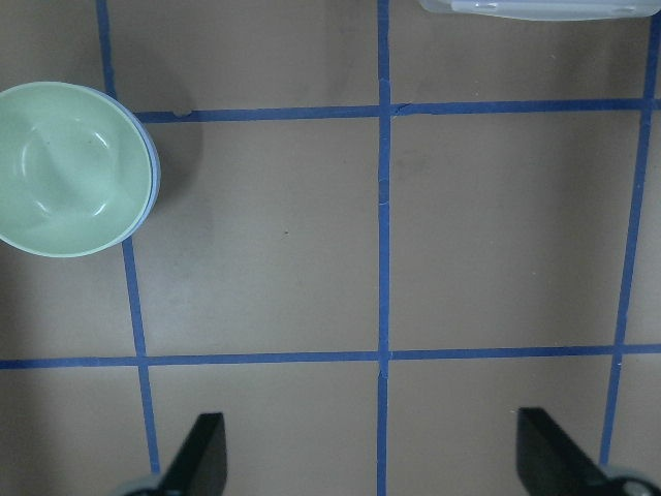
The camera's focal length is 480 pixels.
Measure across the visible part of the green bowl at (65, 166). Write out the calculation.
Actual size ≈ 13.4 cm
Opposite edges: (80, 86), (80, 256)
Size in pixels = 256 − 86 = 170 px
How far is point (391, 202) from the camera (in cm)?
45.1
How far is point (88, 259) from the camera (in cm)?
46.8
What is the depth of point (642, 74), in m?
0.424
